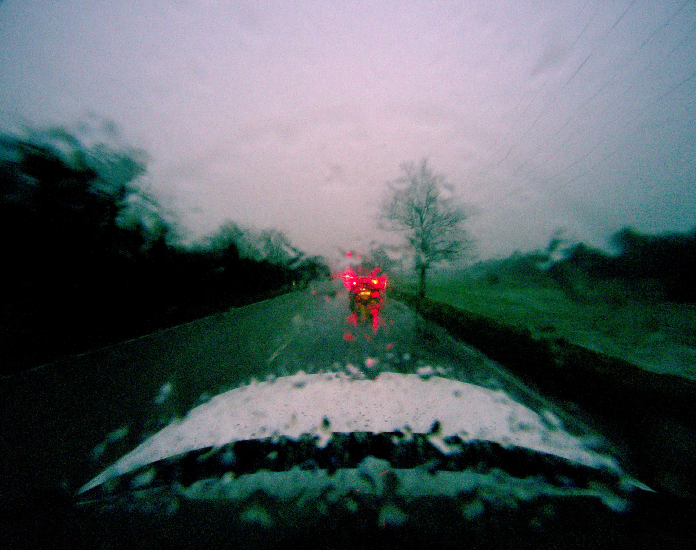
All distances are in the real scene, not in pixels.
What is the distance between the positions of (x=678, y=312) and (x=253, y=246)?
48.6 metres

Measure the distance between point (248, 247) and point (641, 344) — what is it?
33.9 meters

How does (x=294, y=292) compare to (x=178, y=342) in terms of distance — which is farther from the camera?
(x=294, y=292)

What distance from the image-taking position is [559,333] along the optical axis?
63.4 feet

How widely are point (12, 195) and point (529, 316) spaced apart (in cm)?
3584

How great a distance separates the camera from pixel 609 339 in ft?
58.6

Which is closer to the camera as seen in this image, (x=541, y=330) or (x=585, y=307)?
(x=541, y=330)

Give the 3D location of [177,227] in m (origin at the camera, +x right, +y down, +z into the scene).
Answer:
(-10.79, -2.79, 16.00)

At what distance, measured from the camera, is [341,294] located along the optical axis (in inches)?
557

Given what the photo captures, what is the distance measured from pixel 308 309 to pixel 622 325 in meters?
27.6

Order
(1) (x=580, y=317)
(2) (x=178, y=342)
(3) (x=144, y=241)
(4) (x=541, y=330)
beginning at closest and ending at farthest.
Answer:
(2) (x=178, y=342), (3) (x=144, y=241), (4) (x=541, y=330), (1) (x=580, y=317)

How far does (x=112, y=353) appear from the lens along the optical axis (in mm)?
5405

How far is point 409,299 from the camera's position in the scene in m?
15.3

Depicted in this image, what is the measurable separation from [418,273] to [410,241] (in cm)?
353

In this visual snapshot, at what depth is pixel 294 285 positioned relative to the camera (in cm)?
2701

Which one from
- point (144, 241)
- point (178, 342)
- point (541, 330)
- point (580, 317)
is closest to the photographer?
point (178, 342)

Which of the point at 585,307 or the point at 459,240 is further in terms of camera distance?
the point at 585,307

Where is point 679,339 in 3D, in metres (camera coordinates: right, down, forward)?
(22.26, 4.43, 17.77)

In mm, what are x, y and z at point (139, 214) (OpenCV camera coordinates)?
(-10112, -2764, 12329)

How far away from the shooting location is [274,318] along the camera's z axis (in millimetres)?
9265

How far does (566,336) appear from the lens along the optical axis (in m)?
18.3

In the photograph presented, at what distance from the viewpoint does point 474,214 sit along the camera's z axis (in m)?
23.6

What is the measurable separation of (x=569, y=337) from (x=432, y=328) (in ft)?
55.7
